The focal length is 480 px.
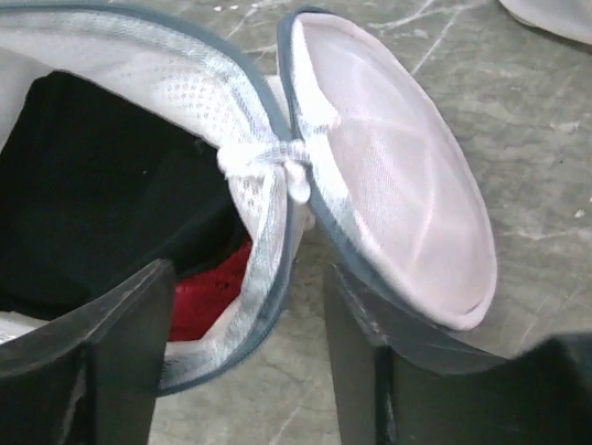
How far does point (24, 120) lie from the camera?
0.211m

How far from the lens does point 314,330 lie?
0.864 feet

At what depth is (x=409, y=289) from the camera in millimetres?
154

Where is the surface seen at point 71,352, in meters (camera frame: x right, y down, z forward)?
(-0.036, 0.021, 0.075)

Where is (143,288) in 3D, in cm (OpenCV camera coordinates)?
(-3.7, 1.6, 11.4)

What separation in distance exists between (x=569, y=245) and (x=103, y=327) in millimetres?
270

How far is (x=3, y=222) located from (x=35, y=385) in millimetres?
185

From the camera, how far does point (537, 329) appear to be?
0.268 meters

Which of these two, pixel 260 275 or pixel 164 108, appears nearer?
pixel 260 275

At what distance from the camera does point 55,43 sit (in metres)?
0.165

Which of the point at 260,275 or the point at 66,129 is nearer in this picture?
the point at 260,275

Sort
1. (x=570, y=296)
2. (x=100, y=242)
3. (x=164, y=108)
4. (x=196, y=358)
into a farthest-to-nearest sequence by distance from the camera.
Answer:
(x=570, y=296)
(x=100, y=242)
(x=164, y=108)
(x=196, y=358)

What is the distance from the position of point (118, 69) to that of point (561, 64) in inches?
10.73

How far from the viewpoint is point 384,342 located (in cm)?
8.3

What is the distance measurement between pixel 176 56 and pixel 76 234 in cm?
9.6

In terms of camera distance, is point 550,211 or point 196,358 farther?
point 550,211

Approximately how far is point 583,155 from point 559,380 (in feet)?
0.998

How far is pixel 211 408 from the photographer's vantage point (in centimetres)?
25.1

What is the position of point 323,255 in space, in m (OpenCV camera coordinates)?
(0.015, 0.019, 0.272)

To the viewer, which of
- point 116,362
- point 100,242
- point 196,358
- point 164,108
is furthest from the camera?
point 100,242

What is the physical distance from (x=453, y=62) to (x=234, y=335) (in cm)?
24.5

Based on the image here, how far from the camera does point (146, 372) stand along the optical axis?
0.099 meters

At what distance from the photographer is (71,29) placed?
16.1 centimetres
